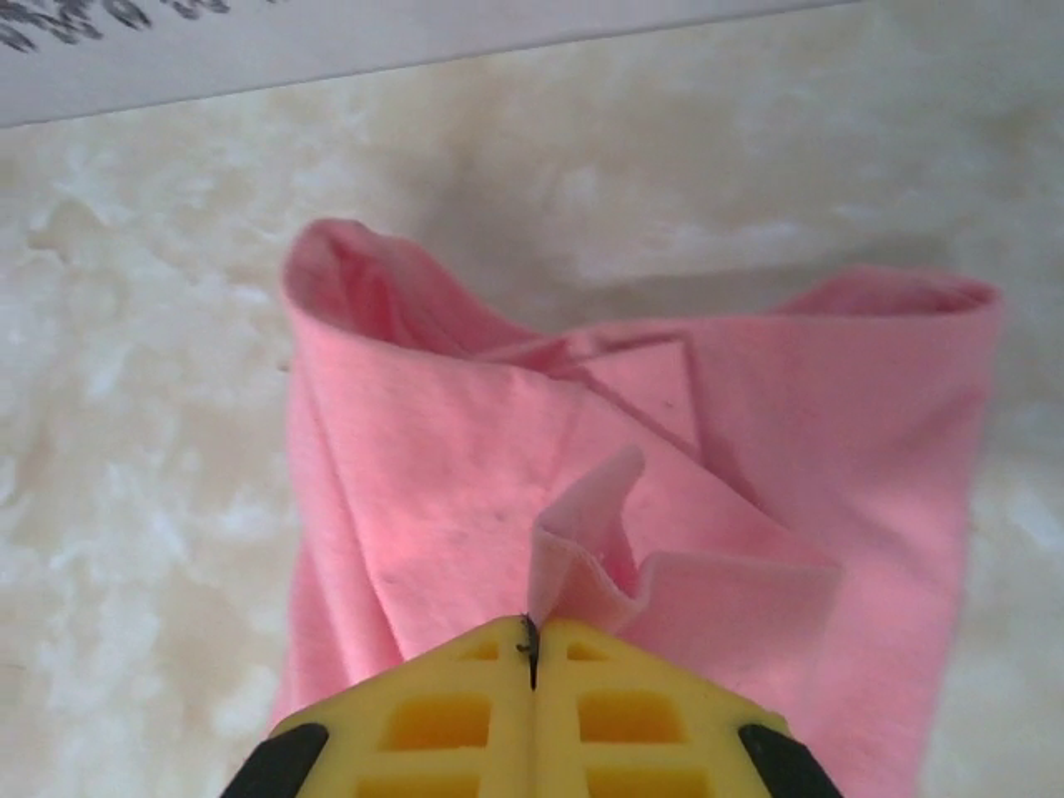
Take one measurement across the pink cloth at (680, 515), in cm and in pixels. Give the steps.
True size ≈ 16.1 cm
Opposite edges: (293, 478), (965, 543)
Size in pixels = √((965 − 293)² + (543 − 478)²) = 675 px
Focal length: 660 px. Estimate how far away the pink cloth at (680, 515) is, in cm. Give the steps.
Distance = focal length × true size / size in pixels = 660 × 16.1 / 675 = 15.7 cm
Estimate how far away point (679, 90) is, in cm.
19.5
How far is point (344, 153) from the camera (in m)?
0.23
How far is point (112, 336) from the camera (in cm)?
25.2
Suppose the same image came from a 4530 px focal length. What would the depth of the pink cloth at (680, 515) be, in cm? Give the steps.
Distance = focal length × true size / size in pixels = 4530 × 16.1 / 675 = 108.0 cm
